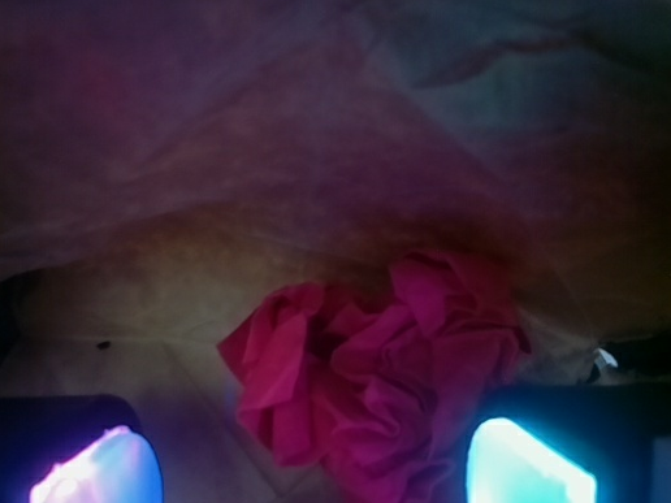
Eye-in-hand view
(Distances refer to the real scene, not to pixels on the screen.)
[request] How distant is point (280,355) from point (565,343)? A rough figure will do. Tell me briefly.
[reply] Around 6 centimetres, point to point.
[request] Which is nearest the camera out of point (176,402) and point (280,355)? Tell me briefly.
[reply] Point (280,355) is nearer.
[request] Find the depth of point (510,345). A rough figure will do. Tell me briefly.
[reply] Depth: 8 centimetres.
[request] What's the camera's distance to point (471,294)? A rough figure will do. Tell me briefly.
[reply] It's roughly 8 centimetres from the lens.
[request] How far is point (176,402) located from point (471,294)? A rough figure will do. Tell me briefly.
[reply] roughly 7 centimetres
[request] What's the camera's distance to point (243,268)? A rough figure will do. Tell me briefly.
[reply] Roughly 10 centimetres from the viewpoint.
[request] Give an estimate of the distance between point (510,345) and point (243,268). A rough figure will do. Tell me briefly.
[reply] Estimated: 6 centimetres.
